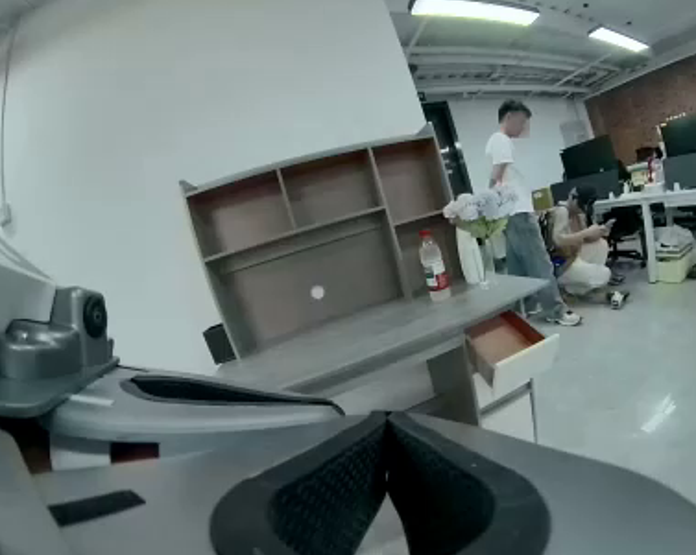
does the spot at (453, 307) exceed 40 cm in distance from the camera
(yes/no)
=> Yes.
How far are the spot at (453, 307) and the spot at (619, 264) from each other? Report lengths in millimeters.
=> About 2896 mm apart.
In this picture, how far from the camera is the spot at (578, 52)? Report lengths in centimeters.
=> It's about 247.3 cm away.
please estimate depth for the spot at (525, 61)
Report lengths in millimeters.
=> 2732 mm, roughly.
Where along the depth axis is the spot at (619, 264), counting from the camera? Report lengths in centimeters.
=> Estimated at 212.1 cm.
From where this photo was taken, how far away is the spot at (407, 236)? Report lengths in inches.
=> Estimated at 42.0 in.
